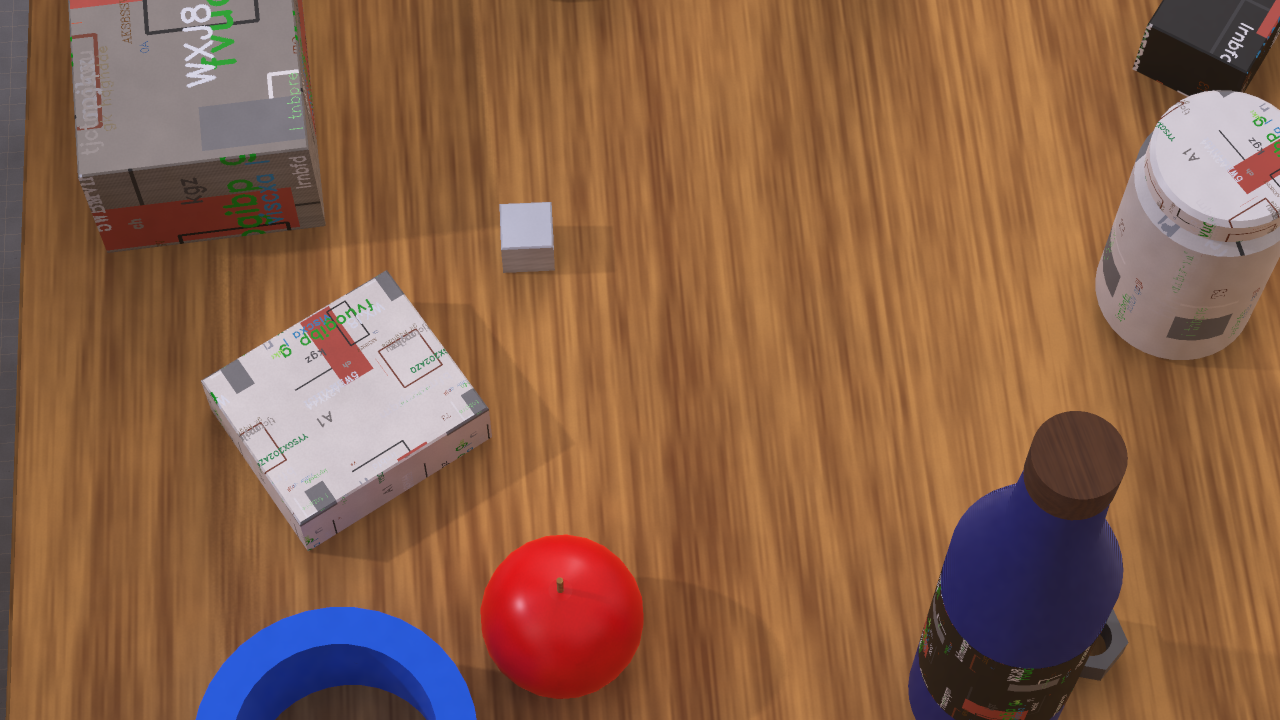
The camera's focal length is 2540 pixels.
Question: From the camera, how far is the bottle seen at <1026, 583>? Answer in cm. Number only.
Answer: 83.7

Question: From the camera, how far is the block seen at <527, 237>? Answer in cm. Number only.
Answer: 105.7

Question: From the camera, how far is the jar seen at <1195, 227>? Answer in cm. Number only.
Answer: 96.1

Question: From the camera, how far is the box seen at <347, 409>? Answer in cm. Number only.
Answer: 101.4

